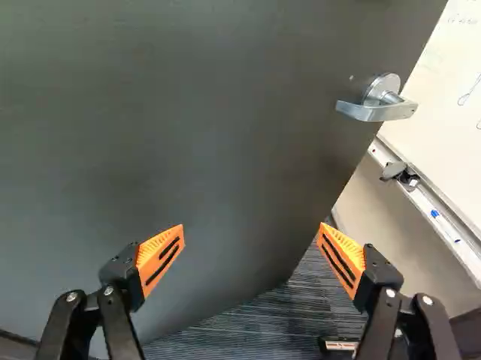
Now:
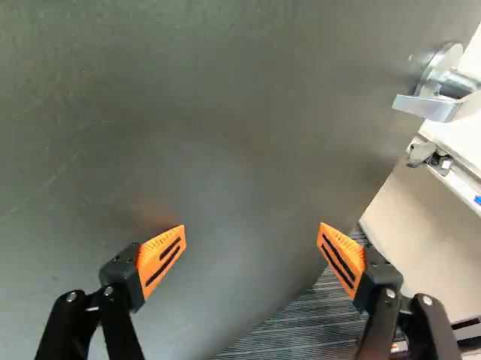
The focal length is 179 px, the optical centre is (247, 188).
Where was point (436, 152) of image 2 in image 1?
[405, 171]
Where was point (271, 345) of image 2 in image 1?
[242, 327]
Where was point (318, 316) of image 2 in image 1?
[288, 309]
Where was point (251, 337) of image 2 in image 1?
[223, 317]
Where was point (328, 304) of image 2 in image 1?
[296, 301]
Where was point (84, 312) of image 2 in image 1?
on the gripper
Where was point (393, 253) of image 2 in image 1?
hidden
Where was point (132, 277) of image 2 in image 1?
on the gripper
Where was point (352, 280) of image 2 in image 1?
on the gripper
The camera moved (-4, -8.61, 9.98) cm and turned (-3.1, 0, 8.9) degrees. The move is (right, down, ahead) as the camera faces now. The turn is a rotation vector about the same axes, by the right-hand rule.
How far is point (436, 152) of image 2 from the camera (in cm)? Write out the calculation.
Match in image 1: (405, 171)
Lens distortion: too large to triangulate
Depth by eye ≈ 60.0 cm
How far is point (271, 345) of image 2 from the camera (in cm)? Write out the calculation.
Match in image 1: (242, 327)
Lens distortion: small
Corrected for the turn = (242, 327) rotated by (3.1, 0, -8.9) degrees = (262, 311)
Disparity in y = 311 - 345 = -34 px
Pixels from centre = 311 - 188 = 123 px
Depth = (focal length * move down - pixels from centre * move ahead) / disparity = (179 * (-8.61) - 123 * 9.98) / (-34) = (-1541.19 - 1227.54) / (-34) = -2768.73 / (-34) = 81.4 cm
